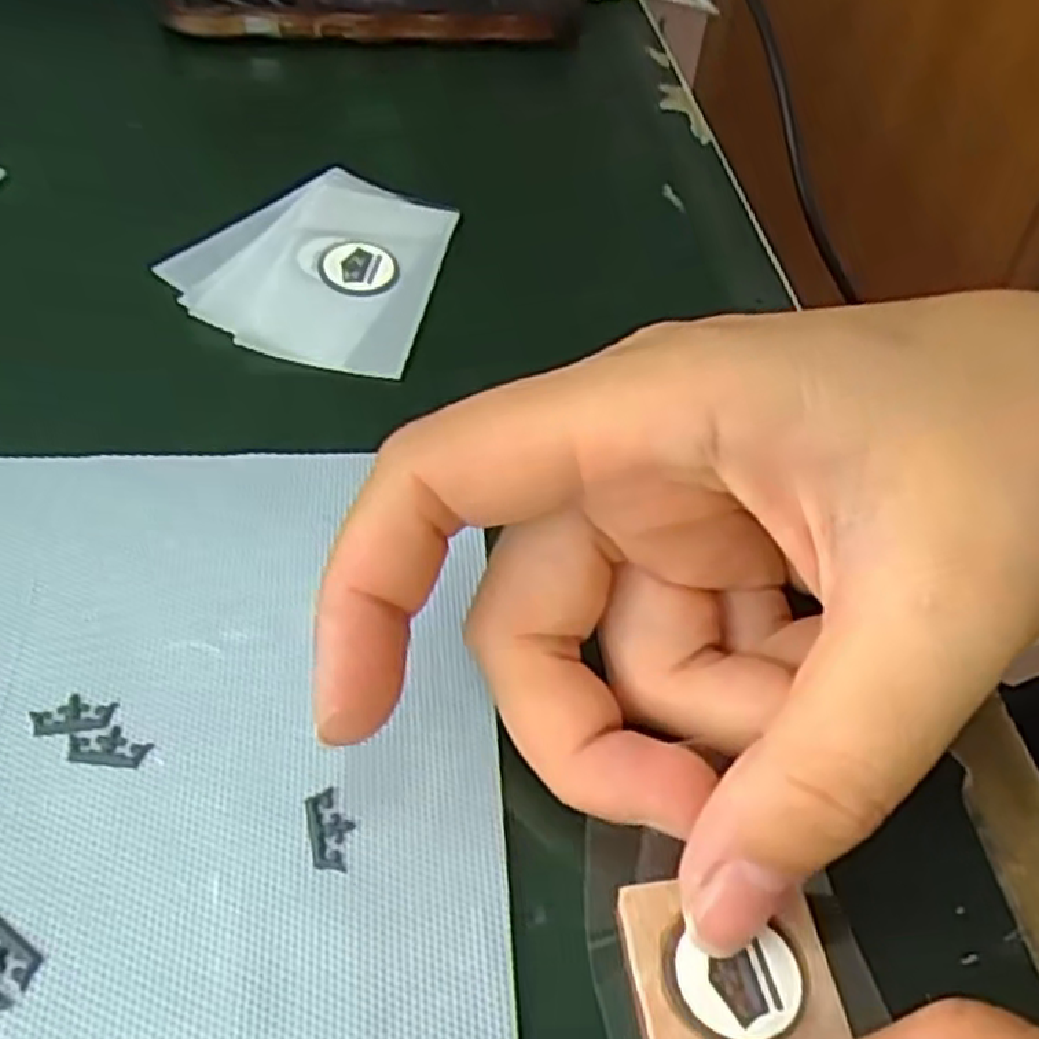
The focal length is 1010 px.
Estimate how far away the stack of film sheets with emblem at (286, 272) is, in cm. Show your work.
Opposite edges: (152, 267), (408, 359)
Real size ≈ 7.2 cm
Size in the image = sqrt((408 - 152)^2 + (359 - 267)^2) = 272 px
Depth = focal length * real size / size in the image = 1010 * 7.2 / 272 = 26.7 cm
